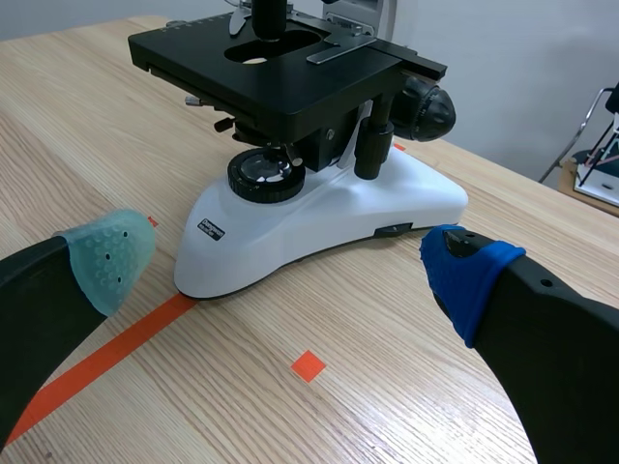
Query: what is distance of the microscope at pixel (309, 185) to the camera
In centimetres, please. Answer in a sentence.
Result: The microscope at pixel (309, 185) has a depth from the camera of 32.6 cm.
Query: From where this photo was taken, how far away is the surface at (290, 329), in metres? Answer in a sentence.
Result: Along the camera's viewing axis, the surface at (290, 329) is 0.309 m out.
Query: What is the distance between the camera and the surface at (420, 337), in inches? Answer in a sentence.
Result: The surface at (420, 337) is at a depth of 12.4 in.
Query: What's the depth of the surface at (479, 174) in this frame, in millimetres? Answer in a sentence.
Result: The camera is separated from the surface at (479, 174) by 503 mm.
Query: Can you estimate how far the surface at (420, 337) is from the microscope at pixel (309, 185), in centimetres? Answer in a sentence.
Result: The distance of the microscope at pixel (309, 185) from the surface at (420, 337) is about 15.9 cm.
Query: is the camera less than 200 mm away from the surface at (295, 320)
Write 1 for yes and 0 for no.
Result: 0
